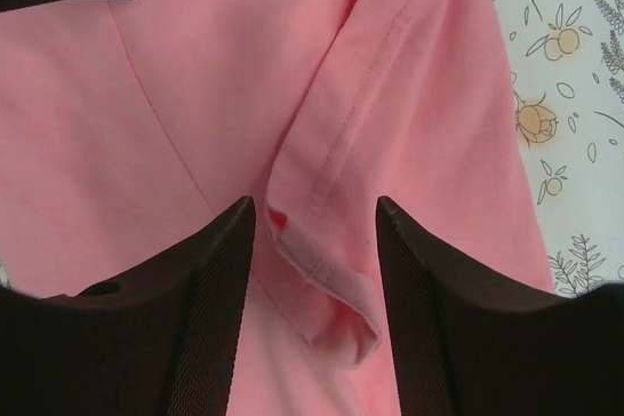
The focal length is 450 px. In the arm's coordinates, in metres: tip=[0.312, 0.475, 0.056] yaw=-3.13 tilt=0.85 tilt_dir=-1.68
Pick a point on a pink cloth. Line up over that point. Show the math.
Pink cloth: pixel (303, 60)
Spot straight below the gripper: (306, 196)
Error right in the image: about -0.001 m
Error up in the image: about 0.052 m
Image right, in the arm's axes = (cos(yaw), sin(yaw)) = (cos(-3.13), sin(-3.13)) = (-1.000, -0.012)
Image up, in the arm's axes = (-sin(yaw), cos(yaw)) = (0.012, -1.000)
Move = error right * image right + error up * image up = -0.001 * (-1.000, -0.012) + 0.052 * (0.012, -1.000) = (0.002, -0.052) m
Target = tip + move = (0.312, 0.475) + (0.002, -0.052) = (0.314, 0.423) m
Length of the move = sqrt(0.002^2 + (-0.052)^2) = 0.052 m
Already lined up (within 0.02 m)? 0.052 >= 0.02, so no
